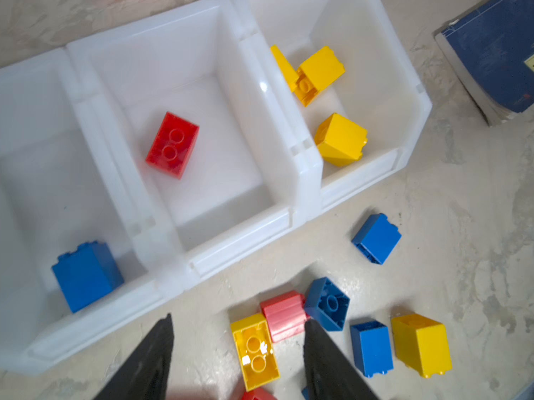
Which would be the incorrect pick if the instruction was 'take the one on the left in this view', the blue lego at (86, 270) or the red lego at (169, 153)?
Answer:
The red lego
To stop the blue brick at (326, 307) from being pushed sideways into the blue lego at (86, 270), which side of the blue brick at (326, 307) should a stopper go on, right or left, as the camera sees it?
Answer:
Left
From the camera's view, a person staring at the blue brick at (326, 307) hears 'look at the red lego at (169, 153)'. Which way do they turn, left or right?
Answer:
Left
